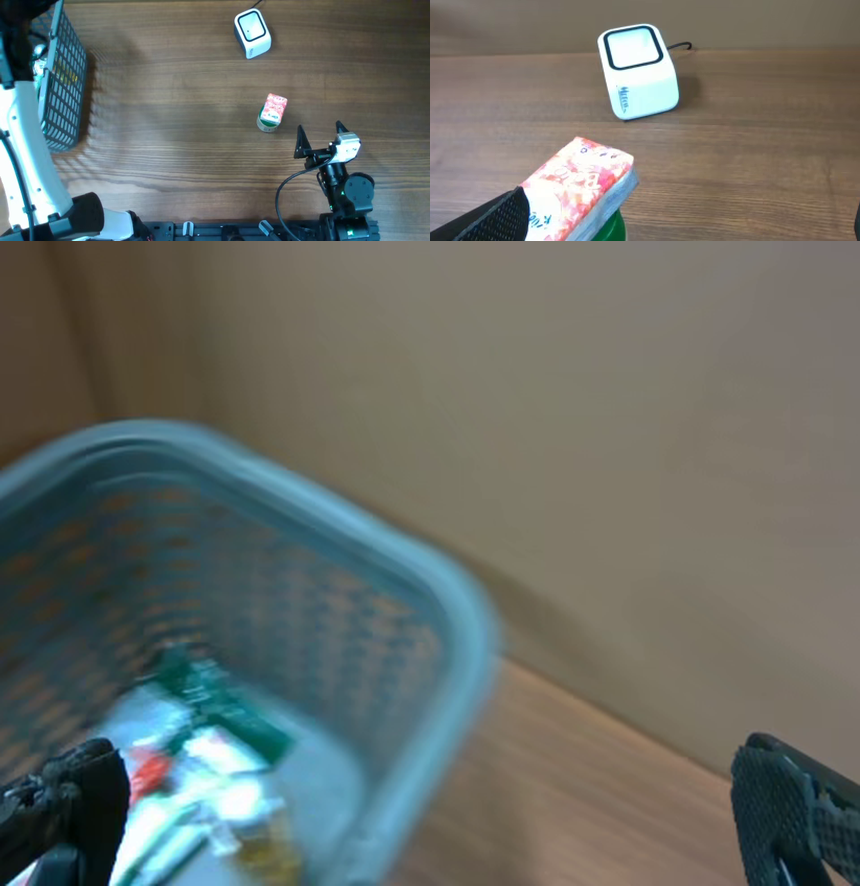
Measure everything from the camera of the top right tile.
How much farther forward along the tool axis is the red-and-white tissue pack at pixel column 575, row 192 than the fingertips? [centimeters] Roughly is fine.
Approximately 7 cm.
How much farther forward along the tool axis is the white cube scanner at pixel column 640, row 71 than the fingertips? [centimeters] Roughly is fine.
Approximately 33 cm.
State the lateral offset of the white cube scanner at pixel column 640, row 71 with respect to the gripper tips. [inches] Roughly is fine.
Left by 3 in.
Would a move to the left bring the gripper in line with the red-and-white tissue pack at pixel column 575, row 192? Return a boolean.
True
